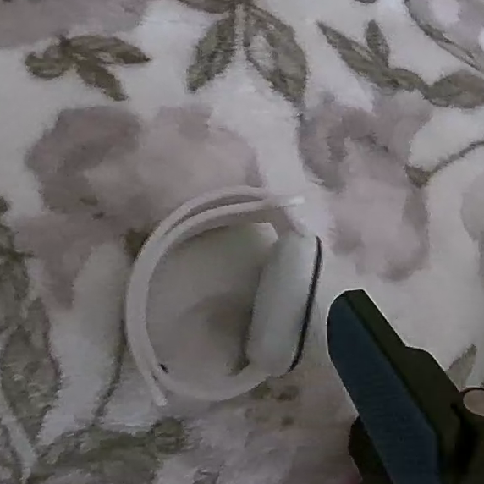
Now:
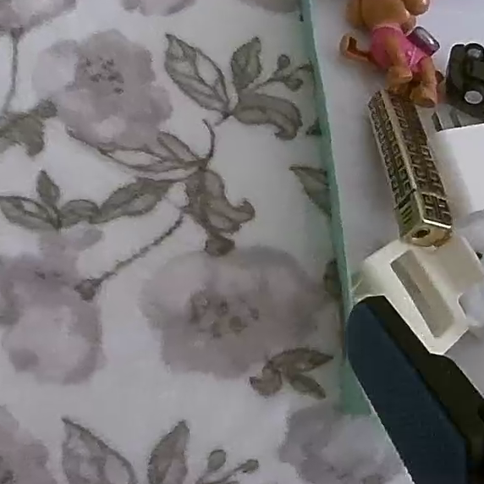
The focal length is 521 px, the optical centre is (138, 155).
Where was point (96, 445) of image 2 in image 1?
out of view
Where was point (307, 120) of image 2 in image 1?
hidden
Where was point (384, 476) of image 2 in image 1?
out of view
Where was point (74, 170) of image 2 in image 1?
out of view
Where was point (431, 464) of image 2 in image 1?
on the gripper
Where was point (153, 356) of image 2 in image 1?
out of view
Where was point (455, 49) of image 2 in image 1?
out of view
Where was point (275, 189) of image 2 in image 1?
out of view
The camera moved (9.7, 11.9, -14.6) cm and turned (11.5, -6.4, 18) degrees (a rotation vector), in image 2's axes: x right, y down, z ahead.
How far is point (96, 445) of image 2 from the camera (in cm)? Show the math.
Match in image 1: out of view, so can't triangulate
Depth by eye ≈ 18.5 cm
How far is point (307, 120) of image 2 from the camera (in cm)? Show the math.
Match in image 1: hidden, so can't triangulate
Depth by eye ≈ 24.8 cm
